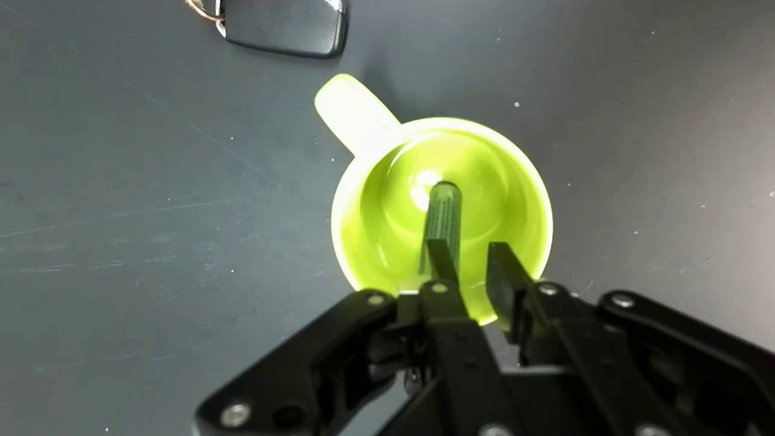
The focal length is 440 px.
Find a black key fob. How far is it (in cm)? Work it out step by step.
Location: (297, 28)
Endpoints: (218, 29), (346, 29)
Apparent size = 346 - 218 = 128 px
True size ≈ 7.4 cm
Depth = focal length · true size / apparent size = 440 · 7.4 / 128 = 25.4 cm
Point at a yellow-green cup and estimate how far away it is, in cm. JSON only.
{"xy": [415, 153], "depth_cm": 25.7}
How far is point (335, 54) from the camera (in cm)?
24.9
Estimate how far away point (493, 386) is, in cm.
8.1
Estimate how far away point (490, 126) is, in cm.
25.3
